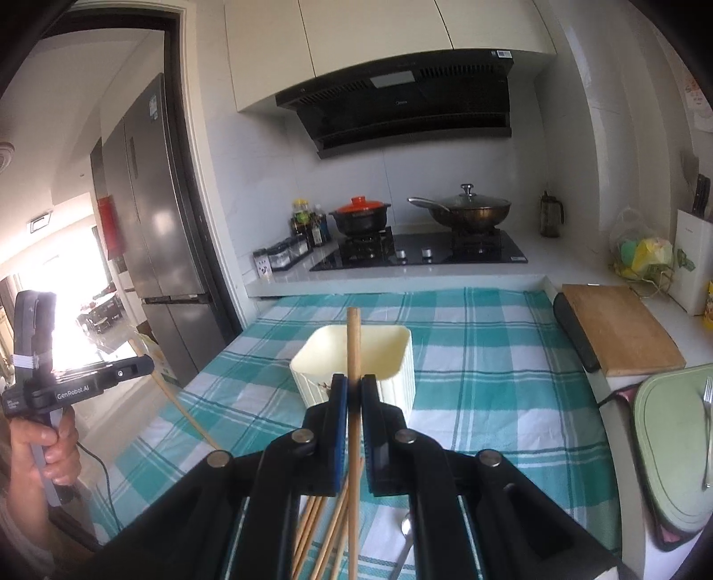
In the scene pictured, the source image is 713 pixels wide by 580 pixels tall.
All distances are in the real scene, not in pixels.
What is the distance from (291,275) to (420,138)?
792mm

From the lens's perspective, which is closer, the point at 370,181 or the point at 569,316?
the point at 569,316

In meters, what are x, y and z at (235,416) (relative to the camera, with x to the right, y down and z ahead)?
(-0.226, 0.208, 0.471)

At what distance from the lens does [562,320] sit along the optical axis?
472 mm

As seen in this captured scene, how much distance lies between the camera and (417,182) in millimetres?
1147

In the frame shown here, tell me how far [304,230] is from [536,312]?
1.07 metres

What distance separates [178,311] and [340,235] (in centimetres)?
93.6

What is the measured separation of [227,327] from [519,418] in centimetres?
106.8

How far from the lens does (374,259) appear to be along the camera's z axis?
0.97m

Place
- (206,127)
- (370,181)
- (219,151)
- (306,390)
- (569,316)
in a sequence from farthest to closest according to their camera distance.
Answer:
(370,181) > (219,151) > (206,127) > (569,316) > (306,390)

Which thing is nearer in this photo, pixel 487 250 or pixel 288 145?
pixel 487 250

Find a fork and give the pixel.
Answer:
[708, 428]

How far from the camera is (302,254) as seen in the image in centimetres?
120.1

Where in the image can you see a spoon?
[406, 530]

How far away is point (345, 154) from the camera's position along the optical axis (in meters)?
1.19

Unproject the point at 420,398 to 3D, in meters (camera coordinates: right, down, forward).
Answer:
(0.116, 0.151, 0.436)

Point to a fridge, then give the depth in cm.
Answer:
(156, 231), 99.2 cm

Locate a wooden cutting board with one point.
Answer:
(620,331)

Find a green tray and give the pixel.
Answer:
[672, 451]

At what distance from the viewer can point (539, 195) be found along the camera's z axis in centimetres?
94.7

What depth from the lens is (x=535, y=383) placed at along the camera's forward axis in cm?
38.6

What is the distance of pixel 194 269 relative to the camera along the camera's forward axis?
38.98 inches
